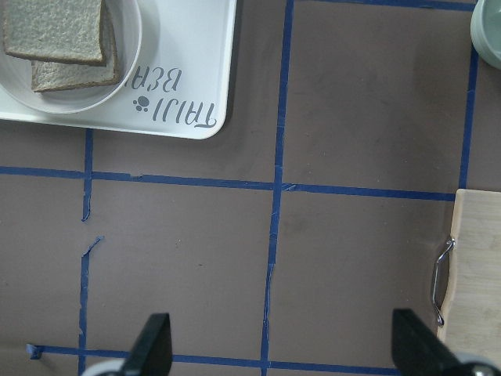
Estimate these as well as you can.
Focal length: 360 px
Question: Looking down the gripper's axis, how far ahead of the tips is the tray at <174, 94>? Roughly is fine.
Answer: 314 mm

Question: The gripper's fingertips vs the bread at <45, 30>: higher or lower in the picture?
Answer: Lower

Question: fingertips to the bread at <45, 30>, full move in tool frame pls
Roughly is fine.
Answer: Left 246 mm / up 206 mm / forward 273 mm

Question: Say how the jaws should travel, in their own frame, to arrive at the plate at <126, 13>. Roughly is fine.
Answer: Left 169 mm / up 241 mm / forward 320 mm

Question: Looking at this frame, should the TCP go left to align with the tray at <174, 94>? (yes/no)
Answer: Yes

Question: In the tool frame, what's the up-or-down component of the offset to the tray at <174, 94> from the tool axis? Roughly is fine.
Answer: Up 141 mm

